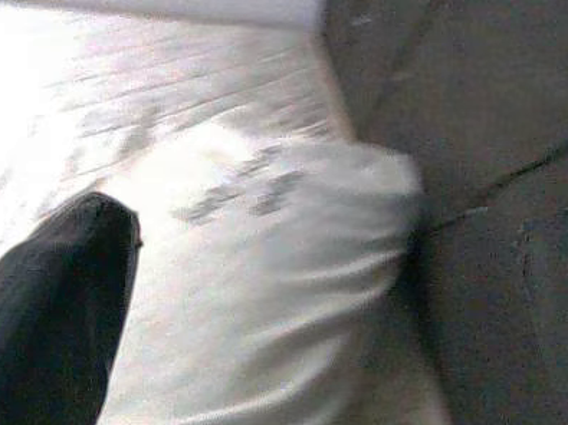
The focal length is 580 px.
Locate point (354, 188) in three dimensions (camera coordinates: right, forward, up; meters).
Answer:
(0.070, 0.585, 0.024)

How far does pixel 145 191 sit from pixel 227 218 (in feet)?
0.299

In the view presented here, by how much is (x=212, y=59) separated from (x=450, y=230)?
797 millimetres

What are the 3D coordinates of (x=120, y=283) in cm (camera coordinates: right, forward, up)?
(-2.5, 8.9, -1.1)

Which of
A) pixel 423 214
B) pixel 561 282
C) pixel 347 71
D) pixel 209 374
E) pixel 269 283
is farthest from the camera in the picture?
pixel 347 71

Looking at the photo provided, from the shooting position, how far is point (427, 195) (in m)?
0.626

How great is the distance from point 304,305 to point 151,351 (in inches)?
4.89

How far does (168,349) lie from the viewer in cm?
38.7

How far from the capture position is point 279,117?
1.039 metres

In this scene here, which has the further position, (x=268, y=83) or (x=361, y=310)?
(x=268, y=83)

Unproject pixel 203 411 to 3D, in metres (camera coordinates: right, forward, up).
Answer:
(-0.049, 0.361, -0.122)

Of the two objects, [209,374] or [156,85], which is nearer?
[209,374]

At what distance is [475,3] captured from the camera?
20.97 inches

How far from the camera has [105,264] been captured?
0.083 meters

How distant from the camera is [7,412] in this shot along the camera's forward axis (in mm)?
61

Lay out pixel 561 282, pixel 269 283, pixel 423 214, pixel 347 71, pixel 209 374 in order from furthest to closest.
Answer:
pixel 347 71 → pixel 423 214 → pixel 269 283 → pixel 209 374 → pixel 561 282

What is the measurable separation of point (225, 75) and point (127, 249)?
110.2cm

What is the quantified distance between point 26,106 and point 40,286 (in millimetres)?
995

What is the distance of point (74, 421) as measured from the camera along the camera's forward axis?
0.248 ft

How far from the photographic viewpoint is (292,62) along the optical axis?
1240 mm

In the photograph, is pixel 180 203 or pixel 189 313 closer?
pixel 189 313

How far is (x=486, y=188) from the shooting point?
0.490 metres

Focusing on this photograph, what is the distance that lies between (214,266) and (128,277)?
0.357 m
